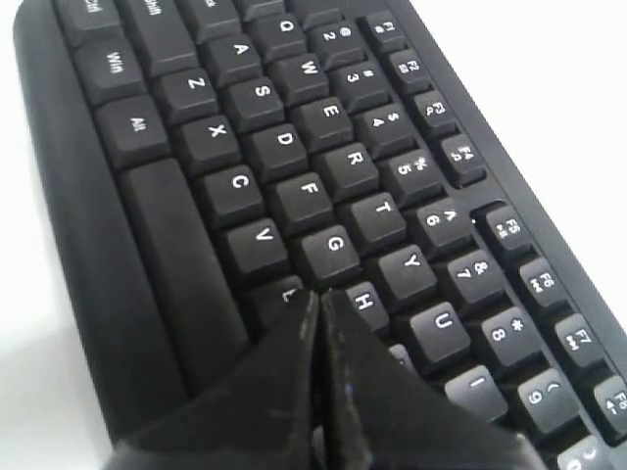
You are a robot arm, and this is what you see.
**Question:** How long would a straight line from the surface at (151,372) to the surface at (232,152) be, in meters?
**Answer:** 0.066 meters

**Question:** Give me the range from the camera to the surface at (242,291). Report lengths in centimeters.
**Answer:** 13.3 centimeters

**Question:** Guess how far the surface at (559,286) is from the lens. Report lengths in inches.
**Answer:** 5.9 inches

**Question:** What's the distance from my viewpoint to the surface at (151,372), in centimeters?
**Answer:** 12.4 centimeters

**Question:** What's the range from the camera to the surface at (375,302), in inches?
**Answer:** 5.4 inches

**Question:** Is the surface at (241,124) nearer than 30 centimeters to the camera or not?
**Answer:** yes

